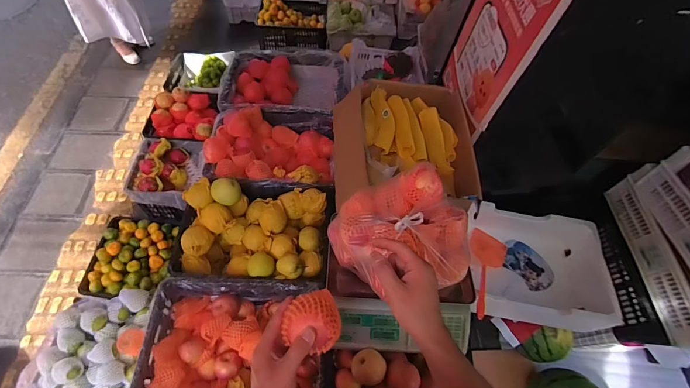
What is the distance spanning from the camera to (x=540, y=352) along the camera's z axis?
4.716 feet

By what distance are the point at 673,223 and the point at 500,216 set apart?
502 mm

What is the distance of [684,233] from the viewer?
1.131m

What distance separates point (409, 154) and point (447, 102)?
0.230 meters

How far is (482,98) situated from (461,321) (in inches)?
27.34

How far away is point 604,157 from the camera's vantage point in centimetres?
137.0

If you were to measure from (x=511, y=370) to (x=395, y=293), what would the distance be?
1866 mm

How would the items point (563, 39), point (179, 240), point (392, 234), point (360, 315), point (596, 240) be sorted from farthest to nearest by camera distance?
1. point (596, 240)
2. point (563, 39)
3. point (179, 240)
4. point (360, 315)
5. point (392, 234)

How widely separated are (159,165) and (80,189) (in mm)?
580

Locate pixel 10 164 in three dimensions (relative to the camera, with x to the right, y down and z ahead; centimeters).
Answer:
(-206.9, -18.4, 200.8)

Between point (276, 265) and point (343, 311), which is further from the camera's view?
point (276, 265)

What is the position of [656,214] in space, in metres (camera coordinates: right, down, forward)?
(1.053, 0.071, 1.223)

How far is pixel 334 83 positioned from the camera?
5.024ft

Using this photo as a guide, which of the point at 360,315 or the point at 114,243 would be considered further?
the point at 114,243

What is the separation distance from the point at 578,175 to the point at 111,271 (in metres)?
1.921

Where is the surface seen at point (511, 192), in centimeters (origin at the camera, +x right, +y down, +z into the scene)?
(79.9, -0.4, 170.6)

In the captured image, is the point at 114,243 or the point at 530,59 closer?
the point at 530,59

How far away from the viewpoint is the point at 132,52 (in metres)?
2.348

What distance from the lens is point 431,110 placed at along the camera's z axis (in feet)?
3.648

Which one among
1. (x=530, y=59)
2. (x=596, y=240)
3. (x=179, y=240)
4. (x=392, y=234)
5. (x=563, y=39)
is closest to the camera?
(x=392, y=234)

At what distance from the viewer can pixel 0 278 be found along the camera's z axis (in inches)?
60.12

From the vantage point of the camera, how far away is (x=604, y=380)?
1.587 m

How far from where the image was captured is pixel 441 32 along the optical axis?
1397 millimetres
